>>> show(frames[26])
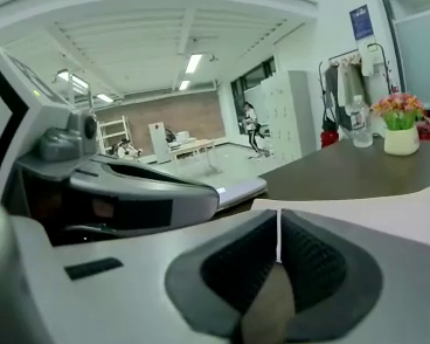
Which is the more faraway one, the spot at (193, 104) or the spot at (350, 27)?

The spot at (193, 104).

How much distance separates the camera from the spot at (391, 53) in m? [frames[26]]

About 1.06m.

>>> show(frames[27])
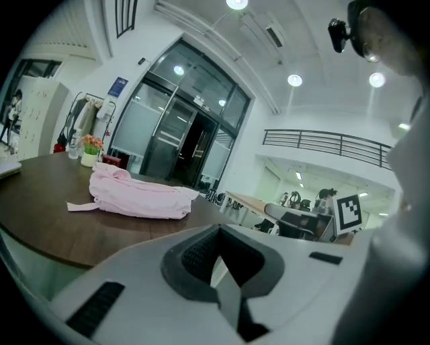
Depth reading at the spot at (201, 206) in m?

About 0.66m.

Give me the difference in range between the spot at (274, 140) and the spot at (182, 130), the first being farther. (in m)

About 1.20m.

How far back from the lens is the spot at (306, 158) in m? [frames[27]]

About 2.71m.

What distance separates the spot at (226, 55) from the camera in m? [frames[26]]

About 4.11m.

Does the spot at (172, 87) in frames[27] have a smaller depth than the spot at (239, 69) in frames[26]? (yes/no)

Yes.

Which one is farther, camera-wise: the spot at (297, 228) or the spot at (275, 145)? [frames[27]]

The spot at (275, 145).

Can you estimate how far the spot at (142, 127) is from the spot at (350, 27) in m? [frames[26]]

About 6.87m.

